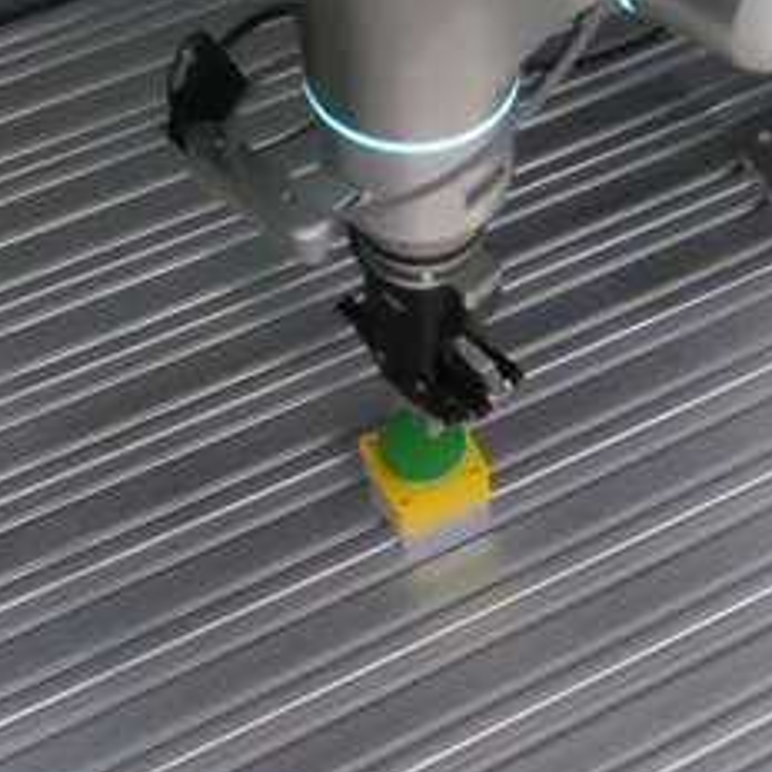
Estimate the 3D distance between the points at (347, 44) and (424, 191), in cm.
9.4
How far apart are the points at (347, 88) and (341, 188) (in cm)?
7.9
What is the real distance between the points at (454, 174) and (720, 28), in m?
0.140
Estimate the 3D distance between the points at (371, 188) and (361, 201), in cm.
1.5
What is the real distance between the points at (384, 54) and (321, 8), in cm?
3.1
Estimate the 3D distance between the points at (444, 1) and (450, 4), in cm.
0.4
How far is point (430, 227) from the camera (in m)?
0.744
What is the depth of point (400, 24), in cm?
62.5
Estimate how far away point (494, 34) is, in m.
0.656
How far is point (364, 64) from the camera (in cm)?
64.9
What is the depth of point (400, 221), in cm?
73.9
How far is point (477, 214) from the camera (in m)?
0.752
